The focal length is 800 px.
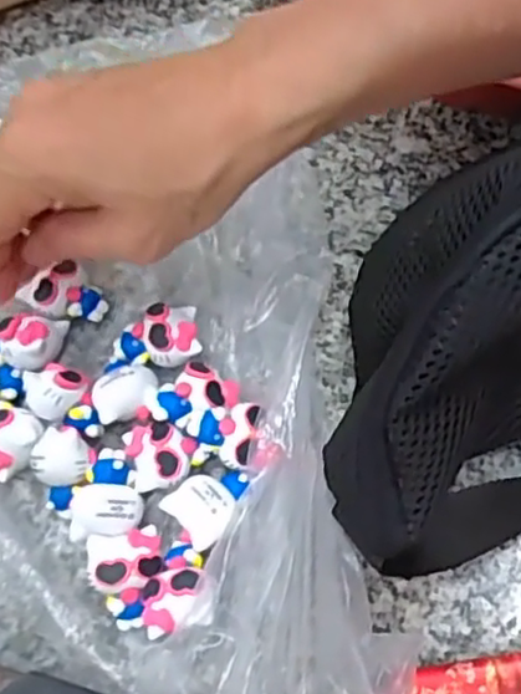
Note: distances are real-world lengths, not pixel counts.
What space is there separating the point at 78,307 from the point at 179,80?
126 mm

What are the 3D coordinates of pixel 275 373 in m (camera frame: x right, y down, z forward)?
(0.008, 0.012, 0.332)

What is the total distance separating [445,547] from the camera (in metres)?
0.276

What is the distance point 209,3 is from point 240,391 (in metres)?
0.237

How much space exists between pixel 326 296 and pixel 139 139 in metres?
0.115

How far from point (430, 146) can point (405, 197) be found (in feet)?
0.106

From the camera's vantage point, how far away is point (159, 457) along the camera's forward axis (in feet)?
1.035

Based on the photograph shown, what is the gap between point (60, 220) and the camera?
1.030ft

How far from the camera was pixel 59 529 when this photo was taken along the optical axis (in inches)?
13.16

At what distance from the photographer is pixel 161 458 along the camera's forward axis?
31.6cm

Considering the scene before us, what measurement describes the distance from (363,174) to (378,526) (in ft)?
0.640

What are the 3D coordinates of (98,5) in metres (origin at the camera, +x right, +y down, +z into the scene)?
(-0.083, -0.185, 0.468)

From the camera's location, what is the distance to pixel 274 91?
0.269 metres

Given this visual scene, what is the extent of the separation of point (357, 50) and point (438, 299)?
90 millimetres

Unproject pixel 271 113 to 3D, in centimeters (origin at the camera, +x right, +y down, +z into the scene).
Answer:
(0.6, -7.7, 27.1)

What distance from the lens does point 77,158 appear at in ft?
0.908

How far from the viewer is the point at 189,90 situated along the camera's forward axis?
27.1 cm

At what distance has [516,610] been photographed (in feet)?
0.925
